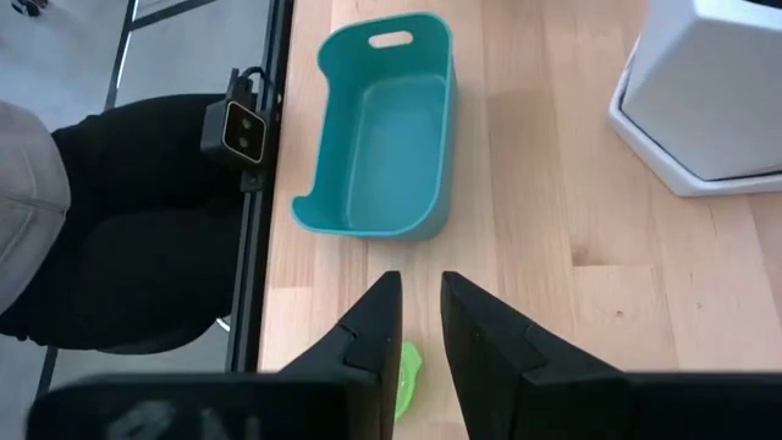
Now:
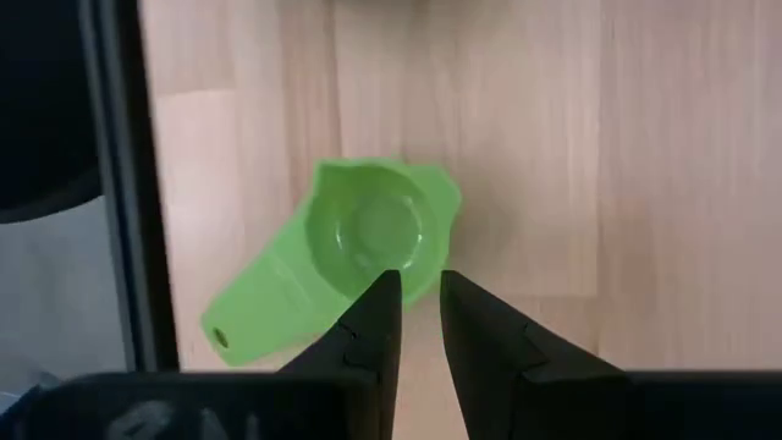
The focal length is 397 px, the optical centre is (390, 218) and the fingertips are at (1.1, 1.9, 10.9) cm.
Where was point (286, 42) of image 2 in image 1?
[342, 267]
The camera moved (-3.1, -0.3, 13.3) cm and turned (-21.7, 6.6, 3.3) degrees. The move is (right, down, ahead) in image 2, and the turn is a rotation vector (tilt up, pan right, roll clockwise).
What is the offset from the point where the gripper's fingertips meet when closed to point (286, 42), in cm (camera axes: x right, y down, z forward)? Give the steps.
In image 1: (342, 267)
Lens distortion: small
Corrected for the turn = (342, 267) rotated by (21.7, -6.6, -3.3) degrees = (291, 118)
Shift in y = 118 − 42 = 76 px
Pixels from centre = 118 − 218 = -100 px
Depth = (focal length × move down − pixels from centre × move ahead) / shift = (397 × (-0.3) − (-100) × 13.3) / 76 = (-119.1 − (-1330)) / 76 = 1210.9 / 76 = 15.9 cm
Right of the camera = (x − centre x) × depth / focal length = (286 − 390) × 15.9 / 397 = -4.2 cm
Down from the camera = (y − centre y) × depth / focal length = (42 − 218) × 15.9 / 397 = -7.0 cm
Offset = (right, down, depth) − fingertips = (-4.2, -7.0, 15.9) − (1.1, 1.9, 10.9) = (-5.3, -8.9, 5.0) cm
Between the fingers? no
